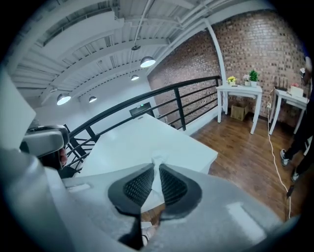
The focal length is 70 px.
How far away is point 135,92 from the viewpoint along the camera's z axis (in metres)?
5.718

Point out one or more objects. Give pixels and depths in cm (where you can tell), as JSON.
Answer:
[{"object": "table", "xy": [143, 143], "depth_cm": 38.0}, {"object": "white tissue", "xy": [158, 162]}]

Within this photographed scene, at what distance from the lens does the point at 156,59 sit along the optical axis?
3.333 m

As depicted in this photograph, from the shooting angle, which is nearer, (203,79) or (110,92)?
(203,79)

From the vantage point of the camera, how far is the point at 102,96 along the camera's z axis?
476.4 centimetres

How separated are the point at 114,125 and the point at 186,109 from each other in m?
3.496

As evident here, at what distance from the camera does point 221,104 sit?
1766 millimetres

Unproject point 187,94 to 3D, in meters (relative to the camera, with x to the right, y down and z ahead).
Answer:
(0.584, -0.603, 1.243)

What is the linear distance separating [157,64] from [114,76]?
3.193m

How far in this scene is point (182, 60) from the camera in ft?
7.197

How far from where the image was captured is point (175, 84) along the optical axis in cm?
107.3

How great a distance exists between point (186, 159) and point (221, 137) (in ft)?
4.553

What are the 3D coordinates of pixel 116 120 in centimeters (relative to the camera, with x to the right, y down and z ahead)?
(-333.6, -50.7, 572.8)

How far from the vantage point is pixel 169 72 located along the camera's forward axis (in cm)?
322.8

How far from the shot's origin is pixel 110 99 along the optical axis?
5.090 metres

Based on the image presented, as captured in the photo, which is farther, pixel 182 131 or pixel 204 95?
pixel 204 95

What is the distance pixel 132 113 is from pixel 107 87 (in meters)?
2.977

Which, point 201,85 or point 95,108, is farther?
point 95,108
